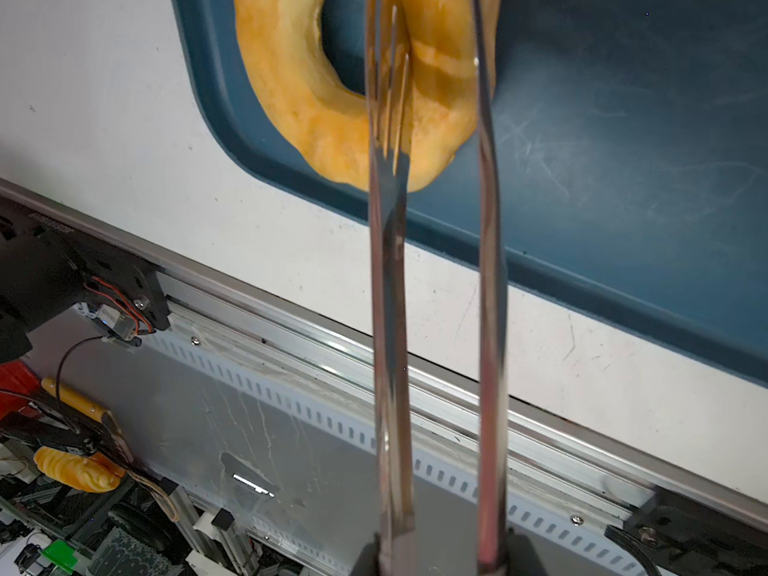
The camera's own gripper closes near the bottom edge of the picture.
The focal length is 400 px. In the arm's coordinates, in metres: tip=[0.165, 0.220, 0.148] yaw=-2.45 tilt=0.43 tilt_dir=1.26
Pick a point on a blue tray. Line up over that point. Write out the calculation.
Blue tray: pixel (756, 191)
Going straight down, the gripper lands at: (548, 266)
Gap right in the image ≈ 0.067 m
Gap up in the image ≈ 0.045 m
Image right, in the arm's axes = (cos(yaw), sin(yaw)) = (cos(-2.45), sin(-2.45)) = (-0.770, -0.638)
Image up, in the arm's axes = (-sin(yaw), cos(yaw)) = (0.638, -0.770)
Move = gap right × image right + gap up × image up = 0.067 × (-0.770, -0.638) + 0.045 × (0.638, -0.770) = (-0.023, -0.077) m
Target = tip + move = (0.165, 0.220) + (-0.023, -0.077) = (0.142, 0.143) m
Distance to move = √((-0.023)² + (-0.077)²) = 0.080 m
Lined up already (within 0.02 m)? 0.080 ≥ 0.02, so no
